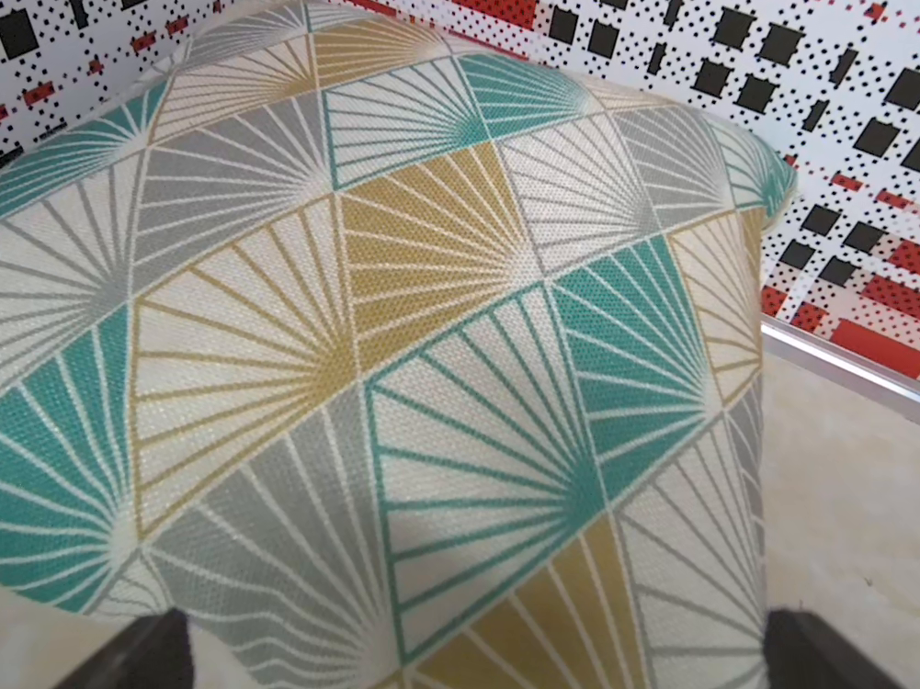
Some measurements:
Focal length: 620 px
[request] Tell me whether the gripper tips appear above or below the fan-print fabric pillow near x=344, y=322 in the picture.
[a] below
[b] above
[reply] [a] below
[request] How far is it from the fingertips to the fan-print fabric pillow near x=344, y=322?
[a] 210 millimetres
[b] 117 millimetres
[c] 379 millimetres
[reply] [b] 117 millimetres
